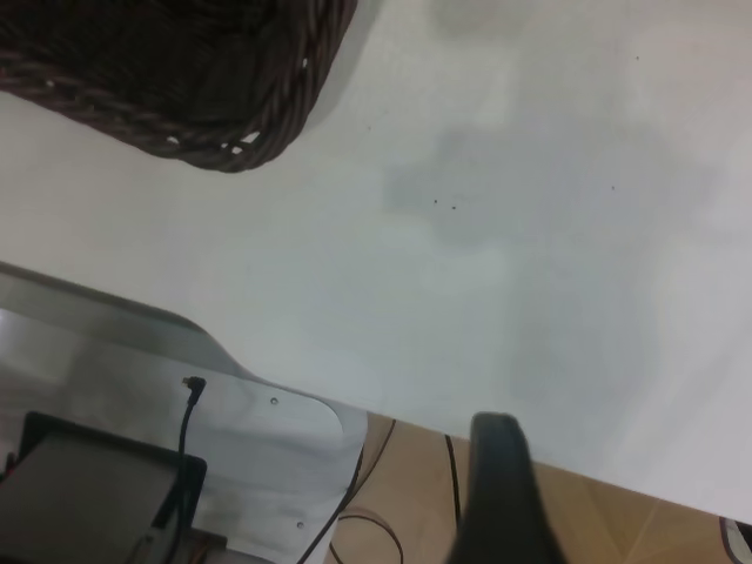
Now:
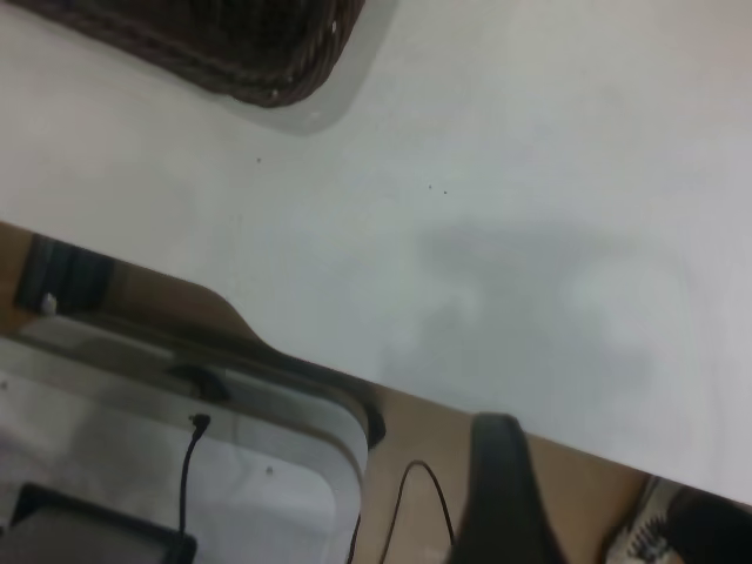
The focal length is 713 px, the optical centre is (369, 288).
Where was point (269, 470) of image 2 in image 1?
[274, 400]
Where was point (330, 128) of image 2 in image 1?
[313, 128]
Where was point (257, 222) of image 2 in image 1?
[232, 239]
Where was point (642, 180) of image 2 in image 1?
[694, 188]
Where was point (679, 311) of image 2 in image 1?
[722, 336]
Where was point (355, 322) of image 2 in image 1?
[350, 347]
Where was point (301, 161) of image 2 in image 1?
[280, 168]
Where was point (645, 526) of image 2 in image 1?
hidden
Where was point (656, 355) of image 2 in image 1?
[690, 382]
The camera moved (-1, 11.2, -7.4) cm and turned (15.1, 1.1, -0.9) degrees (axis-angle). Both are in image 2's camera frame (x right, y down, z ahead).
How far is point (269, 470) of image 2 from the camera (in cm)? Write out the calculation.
In image 1: (274, 400)
Lens distortion: small
Corrected for the turn = (274, 400) rotated by (-15.1, -1.1, 0.9) degrees = (248, 605)
Parallax in y = 605 − 470 = 135 px
Pixels from centre = 605 − 288 = 317 px
Depth = (focal length × move down − pixels from centre × move ahead) / parallax = (713 × 11.2 − 317 × (-7.4)) / 135 = (7985.6 − (-2345.8)) / 135 = 10331.4 / 135 = 76.5 cm
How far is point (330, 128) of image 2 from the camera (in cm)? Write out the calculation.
In image 1: (313, 128)
Lens distortion: small
Corrected for the turn = (313, 128) rotated by (-15.1, -1.1, 0.9) degrees = (302, 317)
Parallax in y = 317 − 128 = 189 px
Pixels from centre = 317 − 288 = 29 px
Depth = (focal length × move down − pixels from centre × move ahead) / parallax = (713 × 11.2 − 29 × (-7.4)) / 189 = (7985.6 − (-214.6)) / 189 = 8200.2 / 189 = 43.4 cm
